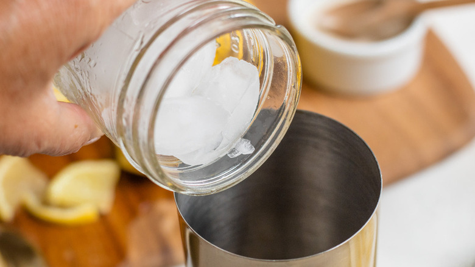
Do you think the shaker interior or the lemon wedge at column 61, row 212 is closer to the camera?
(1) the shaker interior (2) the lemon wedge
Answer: (1) the shaker interior
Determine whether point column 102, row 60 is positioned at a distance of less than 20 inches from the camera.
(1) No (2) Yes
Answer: (2) Yes
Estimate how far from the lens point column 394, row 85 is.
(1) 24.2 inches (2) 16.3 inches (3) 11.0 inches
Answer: (1) 24.2 inches
